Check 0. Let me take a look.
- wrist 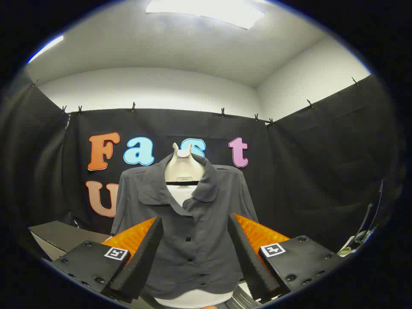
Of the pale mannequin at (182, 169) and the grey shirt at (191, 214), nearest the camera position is the grey shirt.
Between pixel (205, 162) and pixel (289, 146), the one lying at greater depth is pixel (289, 146).
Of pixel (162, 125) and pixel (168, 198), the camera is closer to pixel (168, 198).
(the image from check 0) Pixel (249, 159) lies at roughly 1.20 m from the camera.
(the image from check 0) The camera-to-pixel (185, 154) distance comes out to 0.46 m.
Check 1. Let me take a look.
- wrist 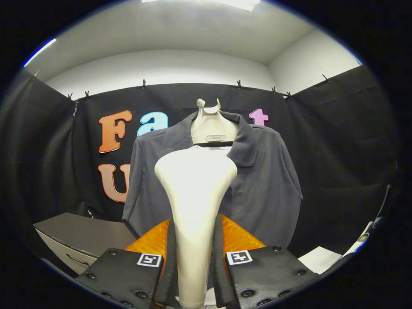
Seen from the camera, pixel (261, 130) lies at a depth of 0.37 m.
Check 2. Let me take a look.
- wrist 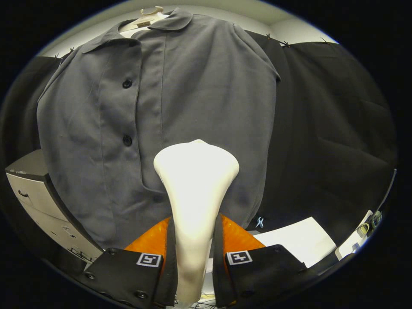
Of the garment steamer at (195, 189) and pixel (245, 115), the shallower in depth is the garment steamer at (195, 189).
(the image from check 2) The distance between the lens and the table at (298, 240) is 0.41 m.
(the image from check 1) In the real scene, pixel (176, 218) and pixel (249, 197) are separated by 0.24 m, point to point.
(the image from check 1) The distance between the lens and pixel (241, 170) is 0.32 m.
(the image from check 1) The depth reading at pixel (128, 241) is 0.33 m.
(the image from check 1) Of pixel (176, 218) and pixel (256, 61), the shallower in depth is pixel (176, 218).
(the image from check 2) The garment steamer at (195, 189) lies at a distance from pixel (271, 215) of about 1.28 m.
